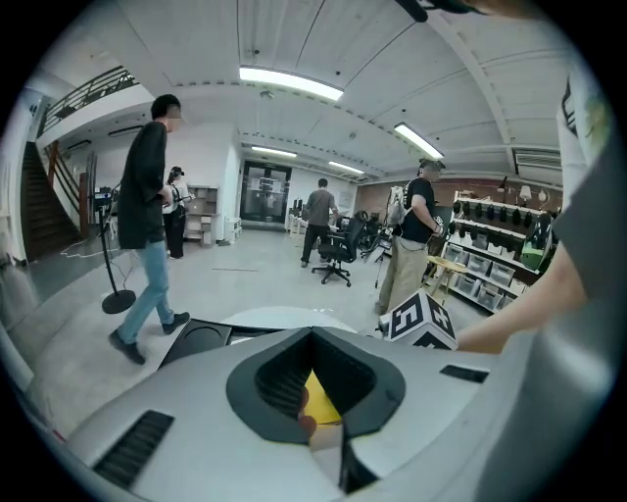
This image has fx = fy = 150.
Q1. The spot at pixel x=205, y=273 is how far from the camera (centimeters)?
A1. 187.4 centimeters

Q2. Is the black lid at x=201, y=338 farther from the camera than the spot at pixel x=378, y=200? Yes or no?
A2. no

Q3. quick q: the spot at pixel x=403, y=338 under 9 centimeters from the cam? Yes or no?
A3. no

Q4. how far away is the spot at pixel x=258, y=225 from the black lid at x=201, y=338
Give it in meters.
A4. 5.351 meters

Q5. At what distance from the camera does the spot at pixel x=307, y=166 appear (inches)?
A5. 190.2 inches

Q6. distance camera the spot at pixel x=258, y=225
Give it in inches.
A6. 202.8 inches

